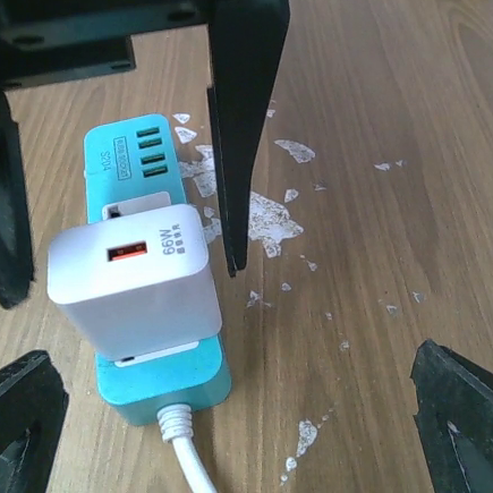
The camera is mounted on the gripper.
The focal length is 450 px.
Operator: Should the white charger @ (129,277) go down or up in the frame in order to reach the blue cube socket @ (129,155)?
Robot: up
Operator: Does sliding the white charger across to the blue cube socket bring it closer to the camera or take it farther from the camera?
Robot: farther
Operator: With the wrist camera held in place, toward which side should the white charger be moved to centre it horizontally in the image?
Robot: right
Operator: what side of the gripper is the blue cube socket on, horizontally speaking, in this image?
Robot: left
